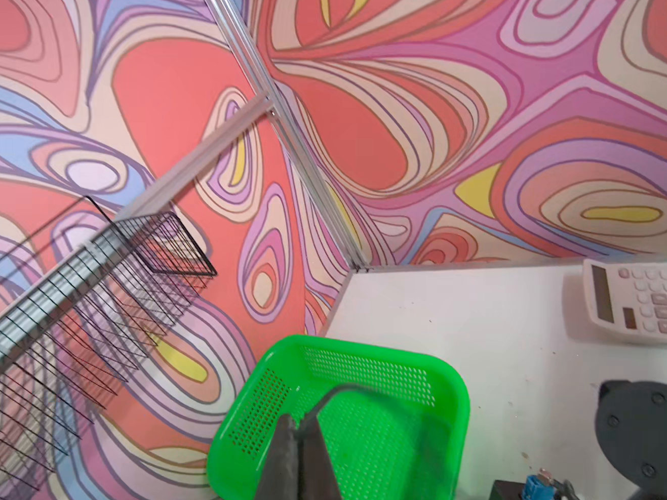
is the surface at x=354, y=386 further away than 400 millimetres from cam Yes
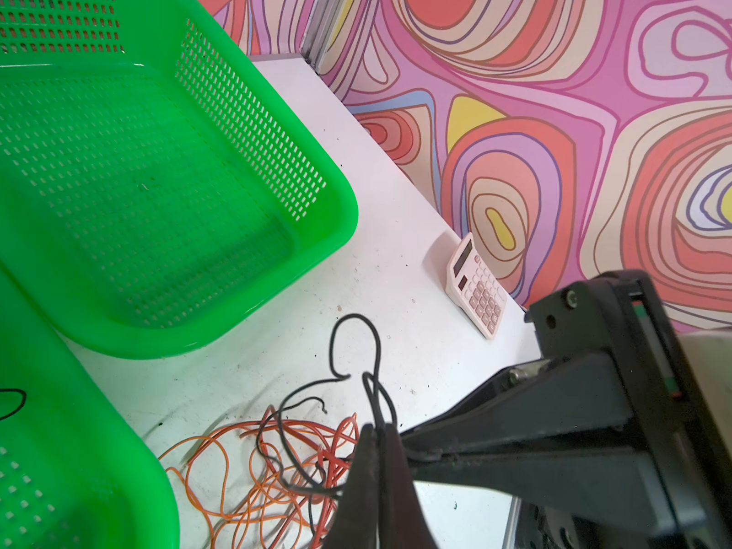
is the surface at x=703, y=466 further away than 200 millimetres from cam No
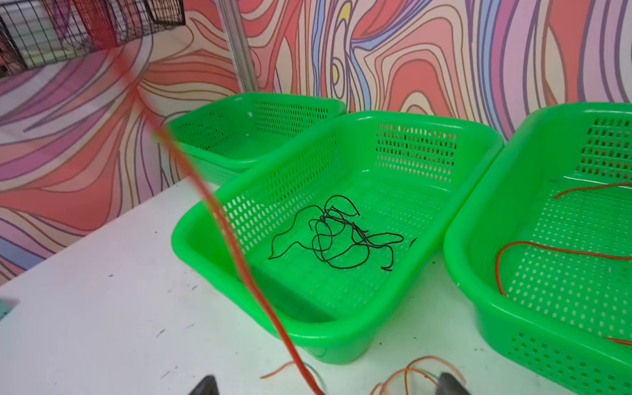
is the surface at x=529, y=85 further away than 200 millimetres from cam Yes
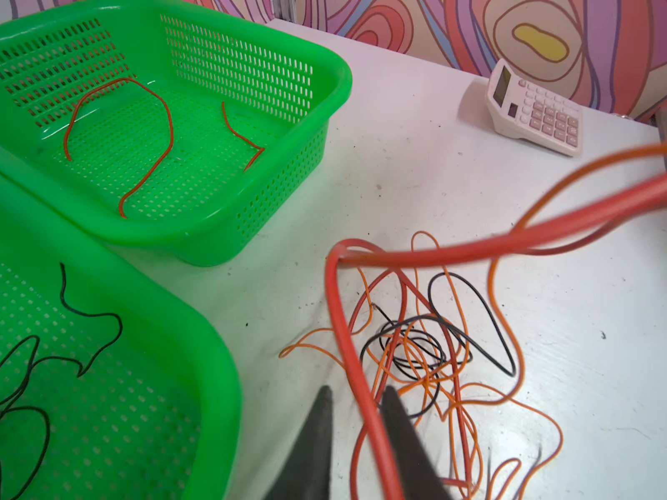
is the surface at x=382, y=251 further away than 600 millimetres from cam No
